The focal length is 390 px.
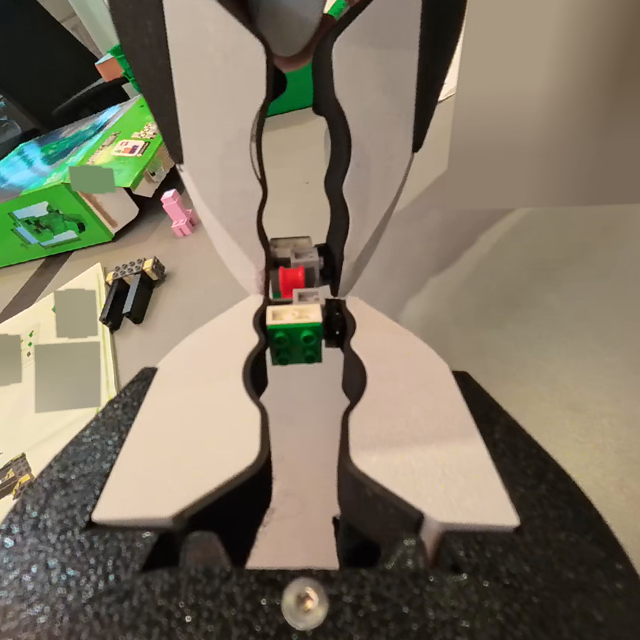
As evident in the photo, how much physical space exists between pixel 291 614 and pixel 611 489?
0.158 meters

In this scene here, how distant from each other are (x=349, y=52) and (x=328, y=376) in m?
0.159

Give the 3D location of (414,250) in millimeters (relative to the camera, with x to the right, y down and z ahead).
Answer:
(63, -47, 275)

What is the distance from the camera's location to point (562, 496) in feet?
0.224

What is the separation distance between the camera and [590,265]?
224mm

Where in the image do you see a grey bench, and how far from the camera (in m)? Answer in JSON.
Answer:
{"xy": [569, 367], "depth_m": 0.191}

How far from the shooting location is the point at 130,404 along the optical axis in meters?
0.081

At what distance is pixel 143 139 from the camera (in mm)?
428

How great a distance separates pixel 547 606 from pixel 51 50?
167.9cm

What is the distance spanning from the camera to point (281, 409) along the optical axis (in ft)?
0.736

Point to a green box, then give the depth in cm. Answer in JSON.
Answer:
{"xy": [35, 209], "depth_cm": 41.5}

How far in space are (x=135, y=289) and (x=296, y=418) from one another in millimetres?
196

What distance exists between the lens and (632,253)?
8.67 inches

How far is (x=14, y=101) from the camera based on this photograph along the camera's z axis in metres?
1.039

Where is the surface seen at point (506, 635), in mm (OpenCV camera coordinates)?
(22, 38, 47)

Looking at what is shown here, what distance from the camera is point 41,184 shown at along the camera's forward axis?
0.399 metres
